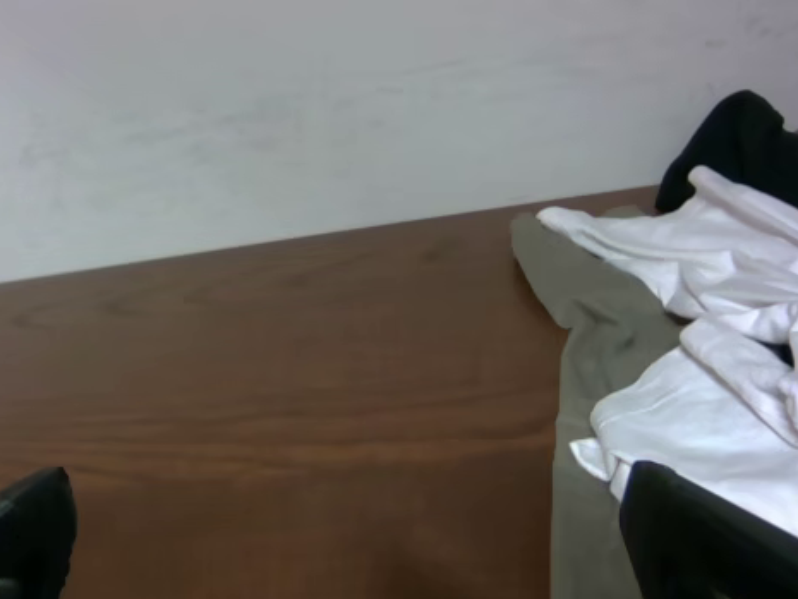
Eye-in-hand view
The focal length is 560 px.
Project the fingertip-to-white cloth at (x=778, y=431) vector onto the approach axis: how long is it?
12.3 cm
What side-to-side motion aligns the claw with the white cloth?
right 18.7 cm
